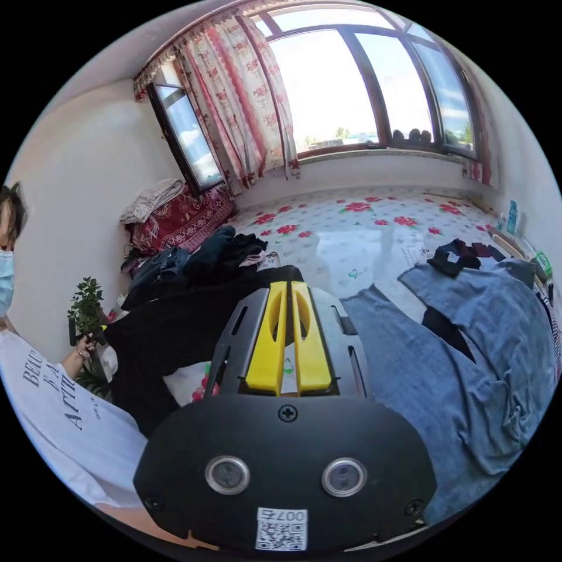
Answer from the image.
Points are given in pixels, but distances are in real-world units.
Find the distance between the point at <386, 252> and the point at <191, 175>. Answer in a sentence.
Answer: The distance of the point at <386, 252> from the point at <191, 175> is about 1875 mm.
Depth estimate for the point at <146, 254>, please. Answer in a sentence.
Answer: In this image, the depth of the point at <146, 254> is roughly 1224 mm.
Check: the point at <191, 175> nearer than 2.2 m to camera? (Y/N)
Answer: Y
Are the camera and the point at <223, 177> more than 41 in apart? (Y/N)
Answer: Y
